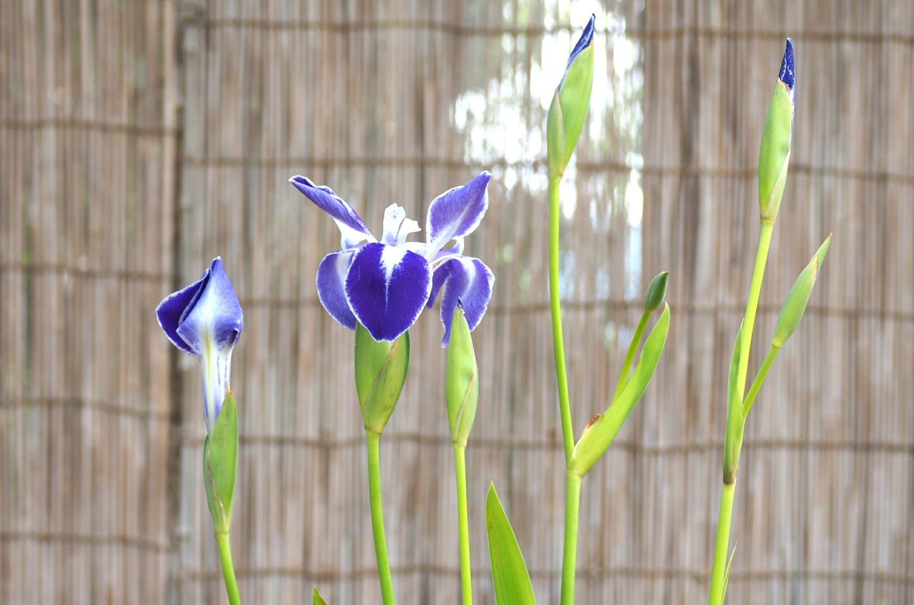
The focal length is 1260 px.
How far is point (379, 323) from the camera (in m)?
0.573
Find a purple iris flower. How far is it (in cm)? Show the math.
Location: (404, 263)
Edge pixels: (318, 272), (479, 260)
Apparent size = √((479 - 318)² + (272 - 260)²) = 161 px
True size ≈ 7.8 cm
Depth = focal length × true size / apparent size = 1260 × 7.8 / 161 = 61.0 cm
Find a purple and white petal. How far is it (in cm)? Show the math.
Location: (388, 289)
Edge pixels: (385, 339), (389, 246)
Apparent size = √((389 - 385)² + (339 - 246)²) = 93 px
True size ≈ 4.3 cm
Depth = focal length × true size / apparent size = 1260 × 4.3 / 93 = 58.3 cm
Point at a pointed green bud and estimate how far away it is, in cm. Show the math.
Location: (777, 141)
Edge pixels: (766, 221), (789, 40)
Apparent size = √((789 - 766)² + (221 - 40)²) = 182 px
True size ≈ 8.7 cm
Depth = focal length × true size / apparent size = 1260 × 8.7 / 182 = 60.2 cm
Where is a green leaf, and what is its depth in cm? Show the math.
Location: (620, 403)
Edge pixels: (577, 474), (668, 306)
Apparent size = √((668 - 577)² + (474 - 306)²) = 191 px
True size ≈ 9.3 cm
Depth = focal length × true size / apparent size = 1260 × 9.3 / 191 = 61.4 cm
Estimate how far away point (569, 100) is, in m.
0.609
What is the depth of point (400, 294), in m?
0.577
